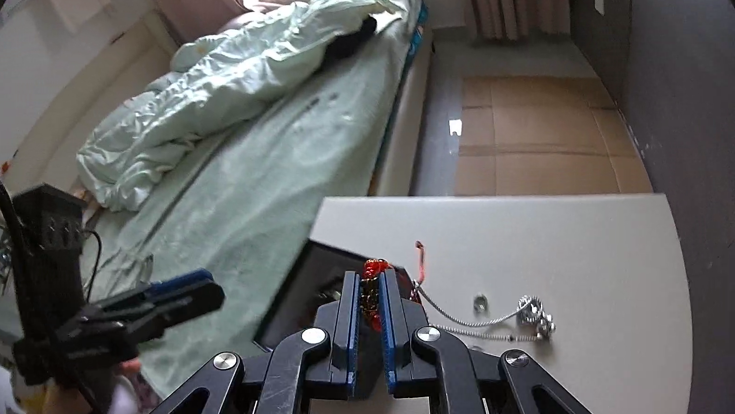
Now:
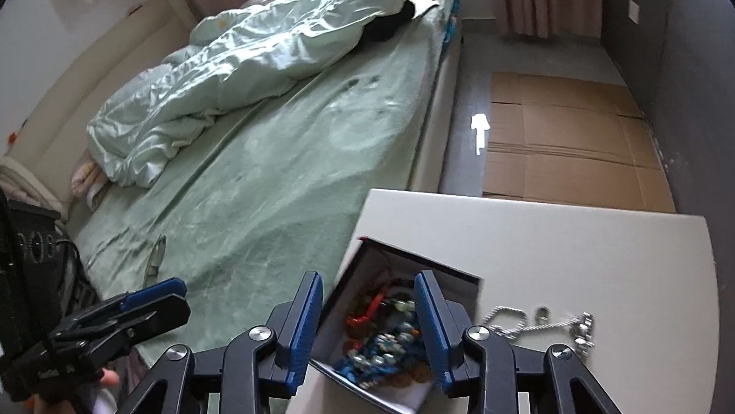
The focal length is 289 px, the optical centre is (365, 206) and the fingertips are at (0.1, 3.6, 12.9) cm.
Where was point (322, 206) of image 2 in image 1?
[283, 217]
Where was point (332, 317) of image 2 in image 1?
[280, 317]
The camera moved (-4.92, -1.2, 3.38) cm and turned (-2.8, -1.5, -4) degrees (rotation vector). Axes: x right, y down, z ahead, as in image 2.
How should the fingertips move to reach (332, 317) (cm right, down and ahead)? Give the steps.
Match in image 1: (280, 317)
Lens distortion: too large to triangulate
Depth by eye ~ 22.4 cm
Right of the camera ~ -2.8 cm
Down from the camera ~ 9.1 cm
Offset = (right, down, depth) - fingertips = (-2.8, 9.1, 22.4) - (0.1, 3.6, 12.9) = (-2.9, 5.5, 9.5) cm
Between the fingers? no
